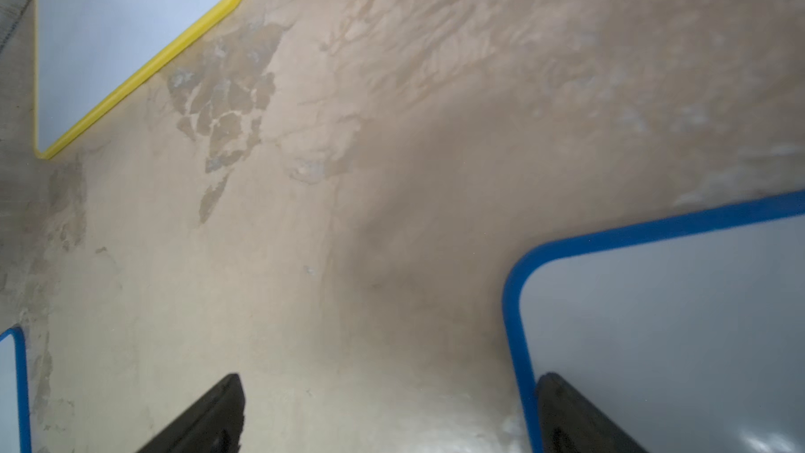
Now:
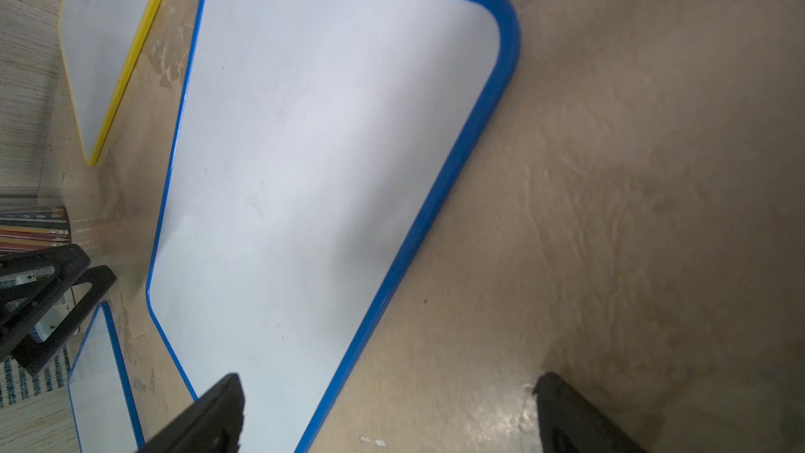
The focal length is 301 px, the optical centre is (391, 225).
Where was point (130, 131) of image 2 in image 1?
[115, 153]
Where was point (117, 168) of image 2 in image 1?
[82, 184]
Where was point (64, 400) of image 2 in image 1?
out of view
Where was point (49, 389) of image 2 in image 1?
out of view
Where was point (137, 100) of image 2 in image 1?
[135, 123]
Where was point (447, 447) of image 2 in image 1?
out of view
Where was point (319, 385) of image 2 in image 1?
out of view
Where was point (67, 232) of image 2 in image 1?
out of view
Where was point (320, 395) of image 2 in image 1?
out of view
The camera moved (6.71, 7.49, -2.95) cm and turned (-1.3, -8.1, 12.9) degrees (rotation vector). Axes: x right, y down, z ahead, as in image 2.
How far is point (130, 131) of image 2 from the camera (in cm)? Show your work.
In image 1: (115, 153)
Lens distortion: small
With the camera's turn undone = (115, 153) rotated by (1.3, 8.1, -12.9) degrees = (175, 206)
Shift in y = 206 - 131 = 75 px
Pixels from centre = 206 - 225 = -19 px
Depth = (focal length * move down - pixels from centre * move ahead) / shift = (301 * 7.49 - (-19) * (-2.95)) / 75 = (2254.49 - 56.05) / 75 = 2198.44 / 75 = 29.3 cm
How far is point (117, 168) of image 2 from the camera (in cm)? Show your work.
In image 1: (82, 184)
Lens distortion: small
With the camera's turn undone = (82, 184) rotated by (1.3, 8.1, -12.9) degrees = (157, 240)
Shift in y = 240 - 168 = 72 px
Pixels from centre = 240 - 225 = 15 px
Depth = (focal length * move down - pixels from centre * move ahead) / shift = (301 * 7.49 - 15 * (-2.95)) / 72 = (2254.49 - (-44.25)) / 72 = 2298.74 / 72 = 31.9 cm
